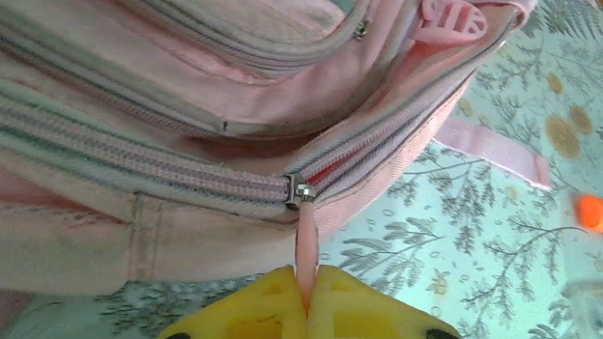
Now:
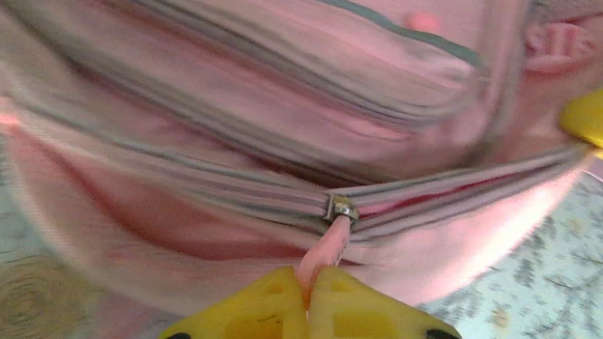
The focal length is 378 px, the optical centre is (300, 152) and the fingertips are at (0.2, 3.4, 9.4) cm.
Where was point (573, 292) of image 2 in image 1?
[510, 257]
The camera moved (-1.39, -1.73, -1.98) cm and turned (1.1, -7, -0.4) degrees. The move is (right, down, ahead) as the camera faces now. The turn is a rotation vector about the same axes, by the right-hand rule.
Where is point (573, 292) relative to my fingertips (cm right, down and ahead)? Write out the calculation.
Match in image 1: (510, 257)
Lens distortion: small, but the shift is too small to rely on once the turn is undone
Depth by eye ≈ 23.6 cm
Right of the camera ≈ 17.3 cm
Down from the camera ≈ 8.9 cm
From the fingertips = (right, down, depth) − fingertips = (17.3, 8.9, 23.6) − (0.2, 3.4, 9.4) = (17.1, 5.5, 14.2) cm
Between the fingers? no
